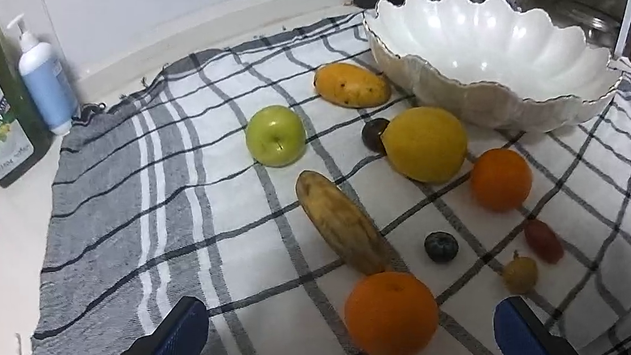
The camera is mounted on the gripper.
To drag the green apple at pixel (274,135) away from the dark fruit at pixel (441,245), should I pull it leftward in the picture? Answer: Yes
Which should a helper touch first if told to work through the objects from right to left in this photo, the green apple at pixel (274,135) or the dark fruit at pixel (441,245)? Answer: The dark fruit
